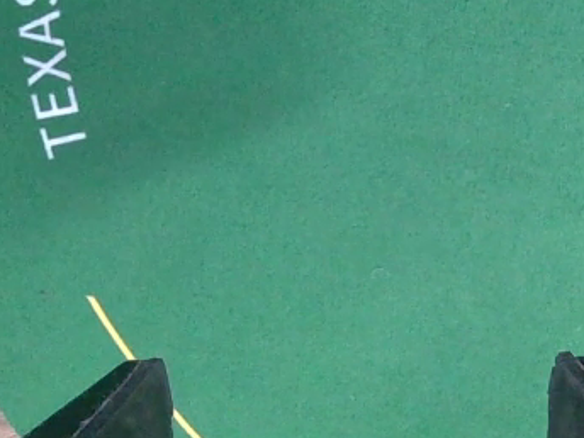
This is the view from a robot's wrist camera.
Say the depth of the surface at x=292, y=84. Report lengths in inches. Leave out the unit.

6

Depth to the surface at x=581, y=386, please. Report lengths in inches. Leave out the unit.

3

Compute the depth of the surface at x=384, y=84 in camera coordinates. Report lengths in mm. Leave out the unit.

161

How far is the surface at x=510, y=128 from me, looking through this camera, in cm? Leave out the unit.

16

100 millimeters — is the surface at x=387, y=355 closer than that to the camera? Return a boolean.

false

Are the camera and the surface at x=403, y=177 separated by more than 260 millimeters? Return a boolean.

false

